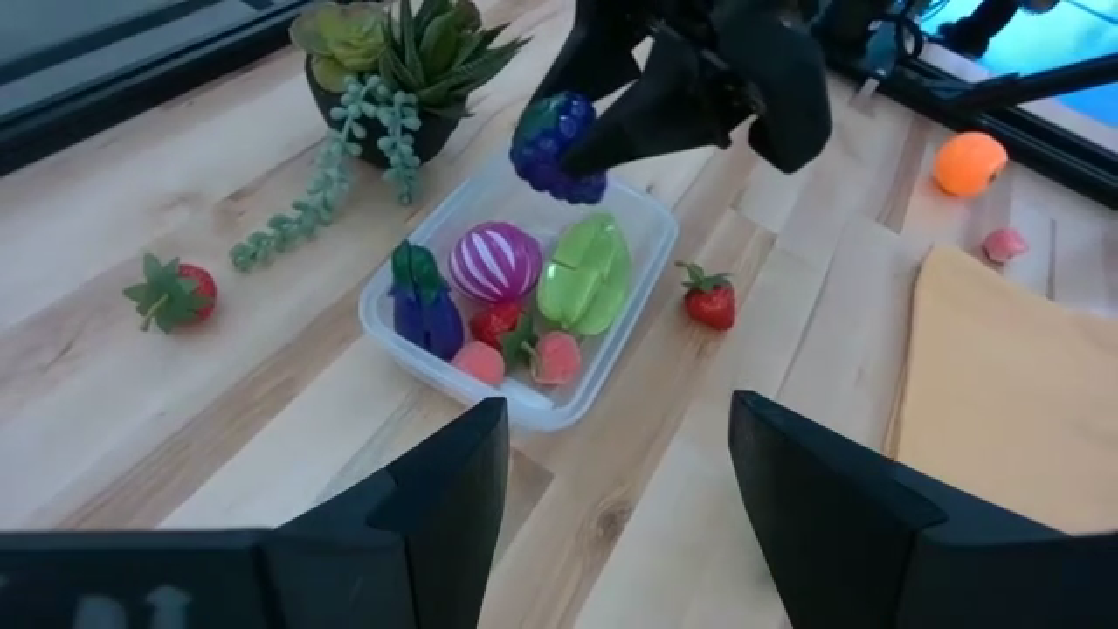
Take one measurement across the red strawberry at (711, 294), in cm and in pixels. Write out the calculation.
Actual size ≈ 3.0 cm
Edge pixels: (685, 299), (733, 290)
Size in the image = √((733 − 685)² + (299 − 290)²) = 49 px
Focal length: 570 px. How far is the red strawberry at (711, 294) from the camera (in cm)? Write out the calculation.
Distance from the camera = focal length × actual size / size in the image = 570 × 3.0 / 49 = 34.9 cm
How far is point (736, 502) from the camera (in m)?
0.305
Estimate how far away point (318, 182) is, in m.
0.343
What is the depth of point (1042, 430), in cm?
36.3
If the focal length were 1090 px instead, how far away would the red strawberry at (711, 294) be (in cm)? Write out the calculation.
Distance from the camera = focal length × actual size / size in the image = 1090 × 3.0 / 49 = 66.7 cm
